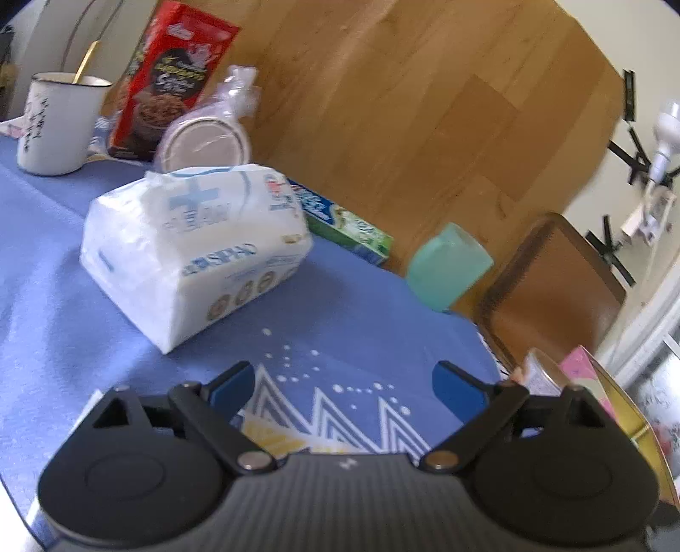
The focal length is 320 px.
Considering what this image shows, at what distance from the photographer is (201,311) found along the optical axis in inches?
5.84

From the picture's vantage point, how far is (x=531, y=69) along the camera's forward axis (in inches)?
12.99

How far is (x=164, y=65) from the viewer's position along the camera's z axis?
0.746ft

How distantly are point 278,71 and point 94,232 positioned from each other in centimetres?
37.0

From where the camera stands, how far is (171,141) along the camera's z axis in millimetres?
242

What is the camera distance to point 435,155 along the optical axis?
1.371 ft

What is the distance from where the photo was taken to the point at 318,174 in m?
0.437

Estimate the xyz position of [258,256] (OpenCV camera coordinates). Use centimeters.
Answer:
(-5.2, -2.0, 18.0)

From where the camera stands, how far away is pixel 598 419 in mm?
62

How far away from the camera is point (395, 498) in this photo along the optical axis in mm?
48

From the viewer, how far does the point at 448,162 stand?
421 mm

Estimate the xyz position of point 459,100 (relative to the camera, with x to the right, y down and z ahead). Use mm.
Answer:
(159, -272, 373)

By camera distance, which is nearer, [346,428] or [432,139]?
[346,428]

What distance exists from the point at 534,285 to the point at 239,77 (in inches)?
20.77

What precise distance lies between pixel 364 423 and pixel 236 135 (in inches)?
10.83

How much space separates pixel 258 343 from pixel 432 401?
14.0 cm

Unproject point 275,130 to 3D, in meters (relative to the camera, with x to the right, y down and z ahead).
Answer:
(-0.105, -0.232, 0.406)

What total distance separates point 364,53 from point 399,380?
414mm

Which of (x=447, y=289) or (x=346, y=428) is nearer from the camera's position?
(x=346, y=428)

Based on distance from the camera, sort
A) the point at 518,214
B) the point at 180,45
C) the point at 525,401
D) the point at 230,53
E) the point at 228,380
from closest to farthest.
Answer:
the point at 525,401 < the point at 228,380 < the point at 180,45 < the point at 230,53 < the point at 518,214

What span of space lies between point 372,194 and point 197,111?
0.899 feet

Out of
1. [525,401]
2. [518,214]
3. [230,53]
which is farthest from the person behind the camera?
[518,214]
